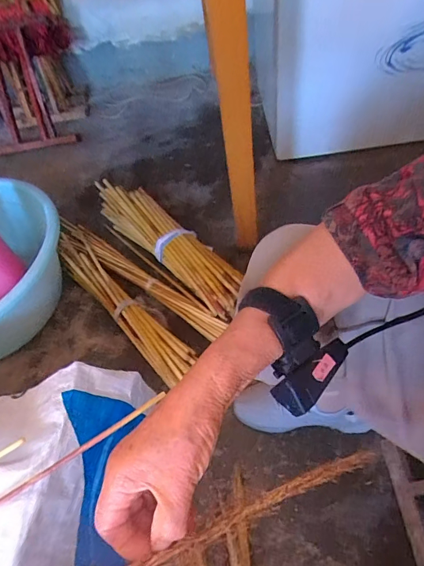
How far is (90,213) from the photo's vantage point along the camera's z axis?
3.723 ft

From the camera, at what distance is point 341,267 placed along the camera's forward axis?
0.306 meters

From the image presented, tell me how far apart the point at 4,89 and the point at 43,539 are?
51.39 inches

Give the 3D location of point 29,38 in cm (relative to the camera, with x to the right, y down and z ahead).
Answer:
(-55.7, -74.5, 116.6)

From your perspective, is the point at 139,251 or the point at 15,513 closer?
the point at 15,513

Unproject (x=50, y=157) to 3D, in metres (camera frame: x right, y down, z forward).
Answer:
(-0.512, -0.400, 1.218)

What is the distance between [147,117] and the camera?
126.3 centimetres

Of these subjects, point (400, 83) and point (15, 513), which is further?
point (400, 83)

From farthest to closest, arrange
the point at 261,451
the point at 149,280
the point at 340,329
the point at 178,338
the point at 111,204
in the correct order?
1. the point at 111,204
2. the point at 149,280
3. the point at 178,338
4. the point at 261,451
5. the point at 340,329

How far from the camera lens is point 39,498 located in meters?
0.404

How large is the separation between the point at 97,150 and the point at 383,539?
48.32 inches

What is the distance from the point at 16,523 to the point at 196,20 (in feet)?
4.295

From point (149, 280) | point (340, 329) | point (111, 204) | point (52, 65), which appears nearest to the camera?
point (340, 329)

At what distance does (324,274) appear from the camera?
30.5cm

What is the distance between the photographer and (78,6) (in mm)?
1275

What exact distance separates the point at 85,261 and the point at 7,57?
775mm

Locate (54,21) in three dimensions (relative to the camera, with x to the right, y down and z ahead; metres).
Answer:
(-0.487, -0.808, 1.184)

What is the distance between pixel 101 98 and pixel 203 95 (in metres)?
0.351

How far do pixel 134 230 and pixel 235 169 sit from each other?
0.323m

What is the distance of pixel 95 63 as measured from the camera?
1352 millimetres

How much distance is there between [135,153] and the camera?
120.2 centimetres

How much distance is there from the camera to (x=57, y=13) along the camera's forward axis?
1.169 meters
